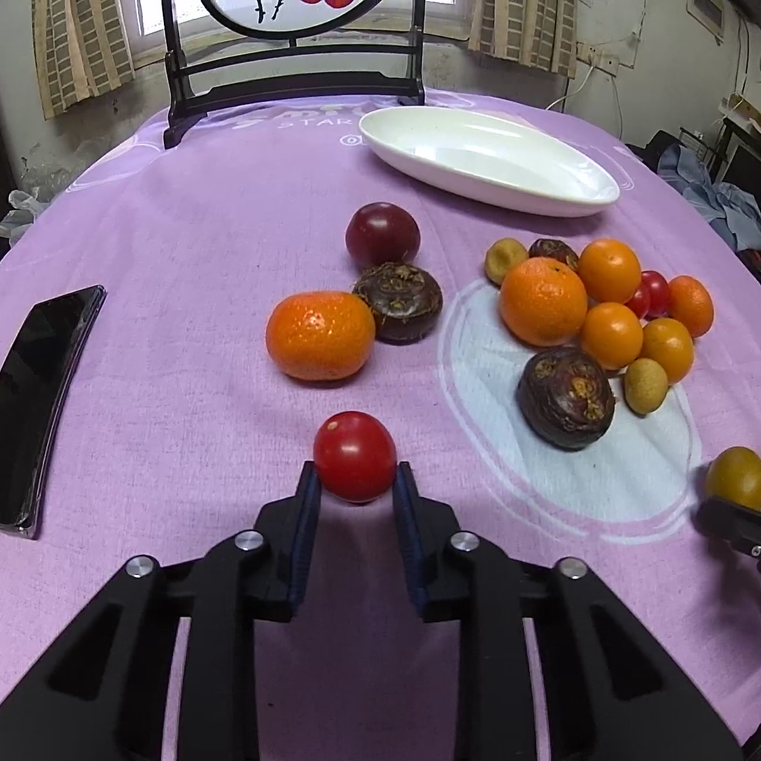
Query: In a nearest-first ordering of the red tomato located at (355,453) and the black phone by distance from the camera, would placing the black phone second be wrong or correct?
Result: correct
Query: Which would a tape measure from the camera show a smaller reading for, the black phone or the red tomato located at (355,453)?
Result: the red tomato
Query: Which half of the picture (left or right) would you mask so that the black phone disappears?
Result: left
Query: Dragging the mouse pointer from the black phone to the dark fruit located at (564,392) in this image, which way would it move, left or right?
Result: right
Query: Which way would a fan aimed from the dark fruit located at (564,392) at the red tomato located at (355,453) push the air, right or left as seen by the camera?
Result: left
